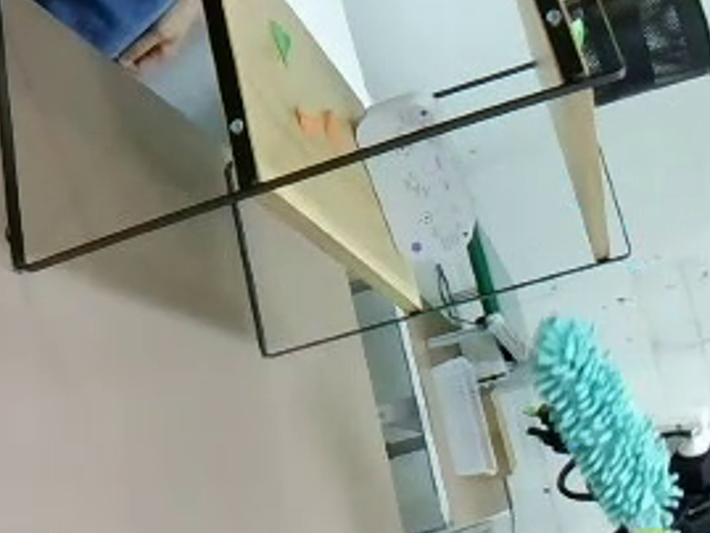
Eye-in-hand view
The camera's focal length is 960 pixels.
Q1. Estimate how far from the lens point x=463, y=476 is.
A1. approx. 2.16 m

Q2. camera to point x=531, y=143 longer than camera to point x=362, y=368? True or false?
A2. true

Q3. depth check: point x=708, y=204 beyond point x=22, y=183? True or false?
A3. true

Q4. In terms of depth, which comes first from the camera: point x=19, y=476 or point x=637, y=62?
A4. point x=19, y=476

